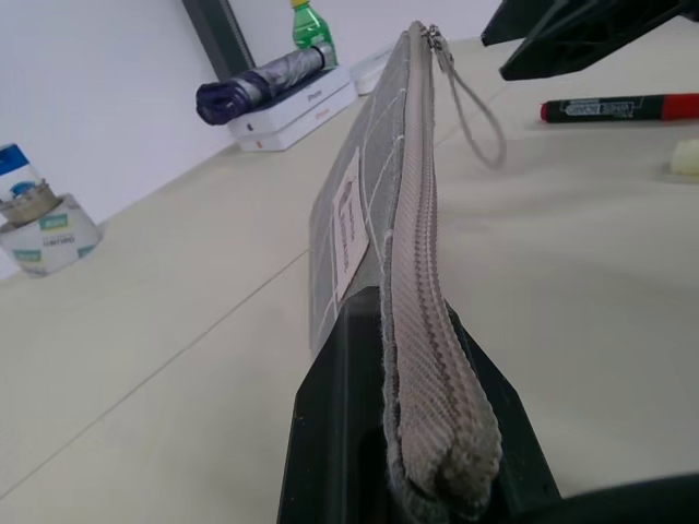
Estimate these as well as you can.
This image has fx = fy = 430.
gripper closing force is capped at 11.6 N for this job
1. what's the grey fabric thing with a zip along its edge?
a zippered pouch
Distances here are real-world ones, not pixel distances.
2. Quick check: how far is the spot at pixel (x=262, y=80) from the spot at pixel (x=553, y=116)?
around 369 mm
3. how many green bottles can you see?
just one
4. Can you measure the red marker at (x=617, y=107) to the spot at pixel (x=90, y=260)?
around 530 mm
5. quick check: the spot at pixel (x=555, y=200) or the red marker at (x=617, y=107) closer to cam?
the spot at pixel (x=555, y=200)
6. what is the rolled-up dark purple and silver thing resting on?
it's lying on top of the white boxes.
7. What's the range from the camera to the spot at pixel (x=67, y=264)?
around 484 mm
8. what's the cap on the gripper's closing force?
11.6 N
